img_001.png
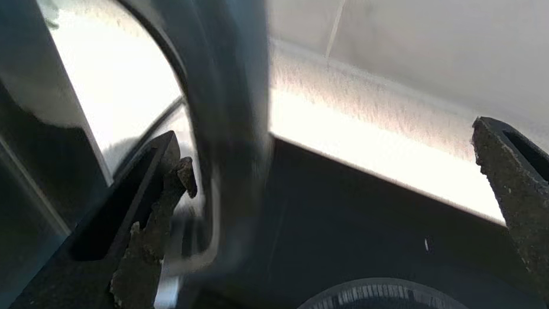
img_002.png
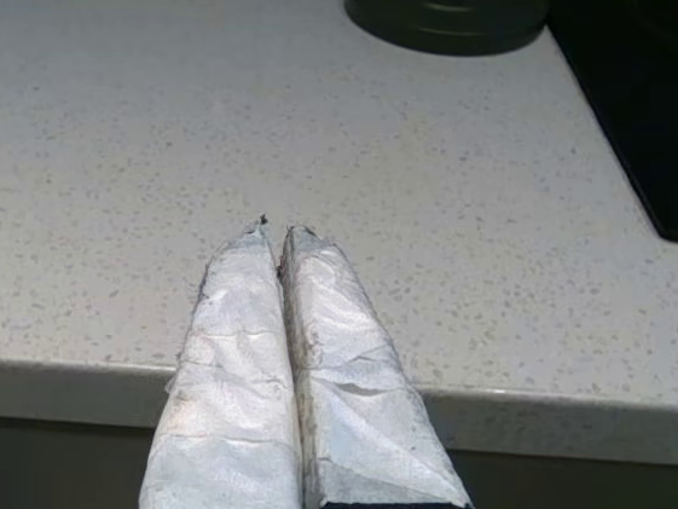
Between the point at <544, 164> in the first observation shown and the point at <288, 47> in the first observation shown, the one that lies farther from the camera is the point at <288, 47> in the first observation shown.
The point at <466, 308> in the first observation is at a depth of 23 centimetres.
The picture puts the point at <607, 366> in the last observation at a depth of 35 centimetres.
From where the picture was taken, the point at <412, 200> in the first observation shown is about 26 centimetres away.
